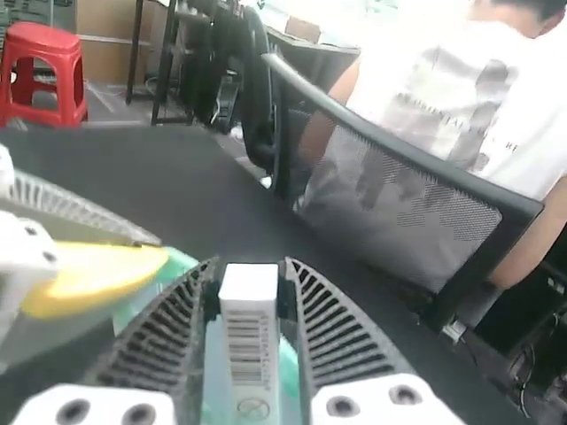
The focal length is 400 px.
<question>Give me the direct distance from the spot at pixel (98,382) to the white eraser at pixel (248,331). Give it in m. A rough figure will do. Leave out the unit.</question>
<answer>0.05</answer>
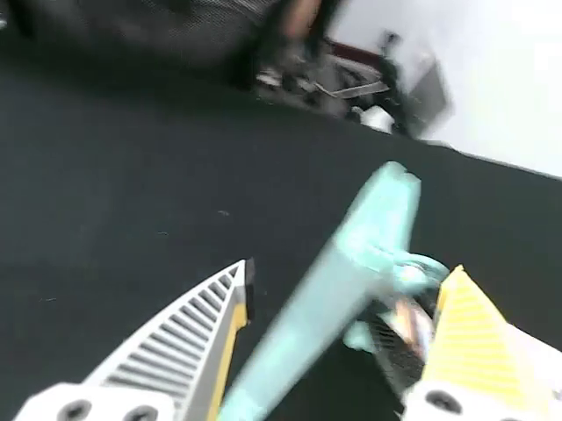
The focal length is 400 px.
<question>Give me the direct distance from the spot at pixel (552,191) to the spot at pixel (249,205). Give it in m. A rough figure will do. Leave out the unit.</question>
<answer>0.44</answer>
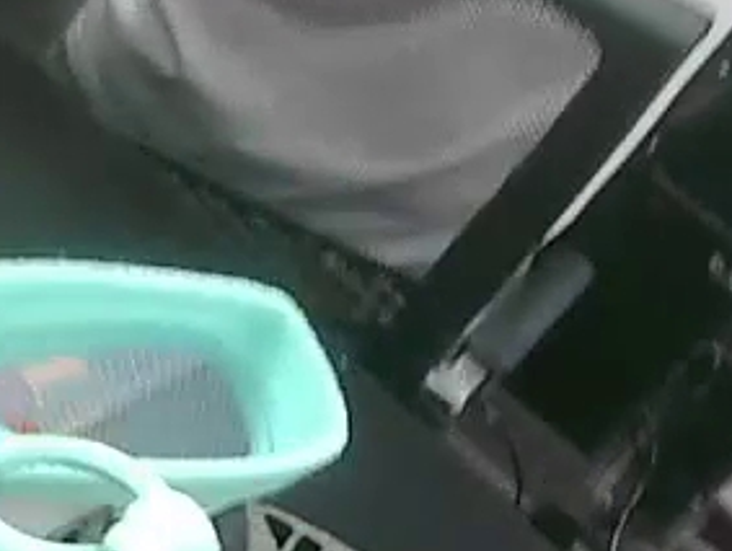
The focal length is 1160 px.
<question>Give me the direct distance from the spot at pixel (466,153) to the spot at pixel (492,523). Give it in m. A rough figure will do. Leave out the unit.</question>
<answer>0.25</answer>
